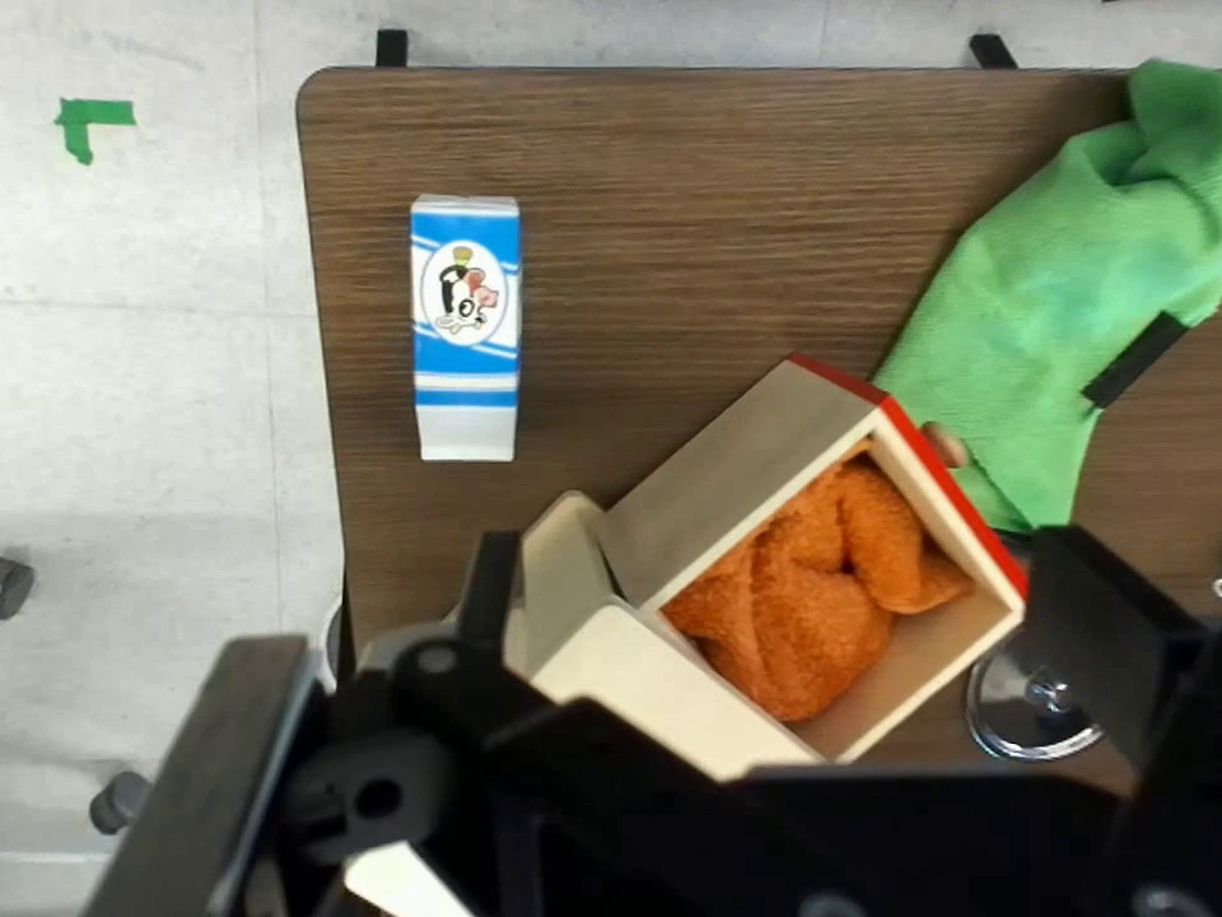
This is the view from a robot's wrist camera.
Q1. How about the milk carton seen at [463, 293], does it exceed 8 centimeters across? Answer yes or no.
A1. No.

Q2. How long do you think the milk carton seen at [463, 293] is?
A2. Roughly 9.9 centimeters.

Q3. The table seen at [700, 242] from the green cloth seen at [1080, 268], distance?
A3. Roughly 15.2 centimeters.

